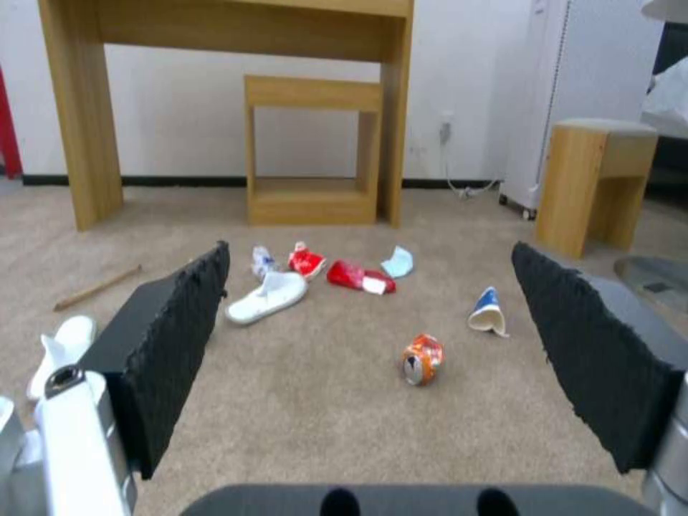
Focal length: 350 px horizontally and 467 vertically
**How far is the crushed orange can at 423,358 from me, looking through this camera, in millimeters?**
757 millimeters

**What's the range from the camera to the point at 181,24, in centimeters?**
154.0 centimeters

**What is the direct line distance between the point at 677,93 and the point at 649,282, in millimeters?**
1494 millimeters

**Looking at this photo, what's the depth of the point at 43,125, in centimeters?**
177.5 centimeters

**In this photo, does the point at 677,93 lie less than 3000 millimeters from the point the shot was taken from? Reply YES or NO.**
YES

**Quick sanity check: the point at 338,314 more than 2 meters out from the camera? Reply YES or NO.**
NO

